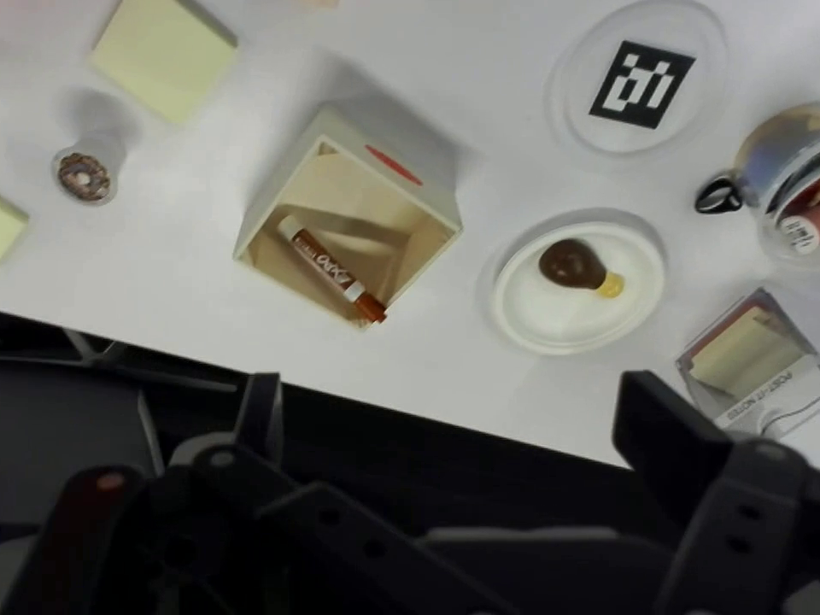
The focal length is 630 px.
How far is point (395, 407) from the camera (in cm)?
71.0
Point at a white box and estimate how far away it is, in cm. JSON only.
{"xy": [365, 199], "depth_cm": 53.3}
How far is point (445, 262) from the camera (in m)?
0.581
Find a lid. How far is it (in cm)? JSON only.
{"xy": [638, 82], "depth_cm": 46.5}
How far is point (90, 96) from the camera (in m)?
0.490
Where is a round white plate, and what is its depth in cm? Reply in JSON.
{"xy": [558, 319], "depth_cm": 61.1}
